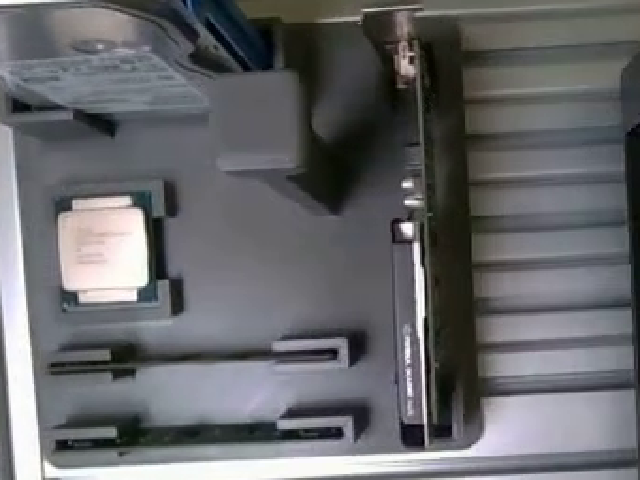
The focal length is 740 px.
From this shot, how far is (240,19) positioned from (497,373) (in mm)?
195

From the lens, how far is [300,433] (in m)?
0.336

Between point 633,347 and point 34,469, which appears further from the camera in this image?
point 34,469

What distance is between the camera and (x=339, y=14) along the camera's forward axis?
375 millimetres

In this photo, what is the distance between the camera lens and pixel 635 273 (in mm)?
328

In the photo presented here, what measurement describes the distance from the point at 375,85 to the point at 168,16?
13.4 centimetres

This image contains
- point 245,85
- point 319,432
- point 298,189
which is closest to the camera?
point 245,85

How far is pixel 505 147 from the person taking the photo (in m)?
0.359

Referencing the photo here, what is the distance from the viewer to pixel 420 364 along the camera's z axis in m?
0.279

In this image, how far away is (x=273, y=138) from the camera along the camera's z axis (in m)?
0.225

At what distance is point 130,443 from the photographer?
1.141ft

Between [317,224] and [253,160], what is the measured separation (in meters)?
0.136

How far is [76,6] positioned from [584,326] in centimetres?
25.1

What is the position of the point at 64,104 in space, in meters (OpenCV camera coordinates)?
(-0.107, -0.056, 0.338)

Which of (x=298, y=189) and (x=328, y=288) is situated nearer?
(x=298, y=189)

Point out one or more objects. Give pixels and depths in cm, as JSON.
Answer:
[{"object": "CPU", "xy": [108, 249], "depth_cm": 36.1}, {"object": "ram", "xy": [206, 430], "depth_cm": 36.0}, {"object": "grey parts holder", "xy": [251, 275], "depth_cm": 36.3}]

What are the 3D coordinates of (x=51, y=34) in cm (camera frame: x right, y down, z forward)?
(-8.4, -6.4, 25.8)

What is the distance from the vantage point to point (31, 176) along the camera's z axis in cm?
38.6
